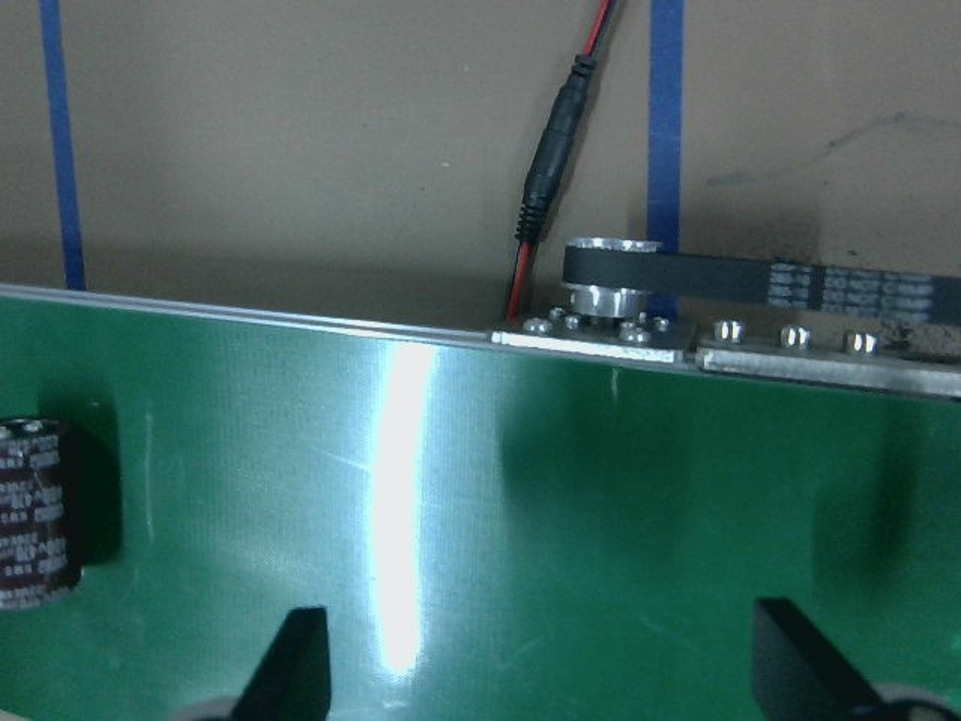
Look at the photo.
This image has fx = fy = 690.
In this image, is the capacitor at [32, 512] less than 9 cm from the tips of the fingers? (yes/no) no
